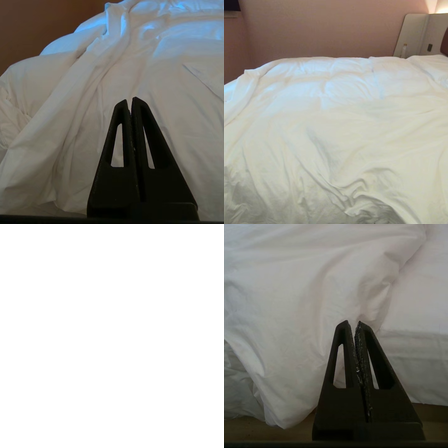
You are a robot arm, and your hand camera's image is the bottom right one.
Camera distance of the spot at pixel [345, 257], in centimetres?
roughly 38 cm
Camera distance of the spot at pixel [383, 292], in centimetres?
roughly 37 cm
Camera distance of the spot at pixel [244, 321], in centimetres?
roughly 34 cm
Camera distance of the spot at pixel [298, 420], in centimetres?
roughly 38 cm
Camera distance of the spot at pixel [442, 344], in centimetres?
roughly 39 cm
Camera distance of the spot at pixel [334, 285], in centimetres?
roughly 36 cm
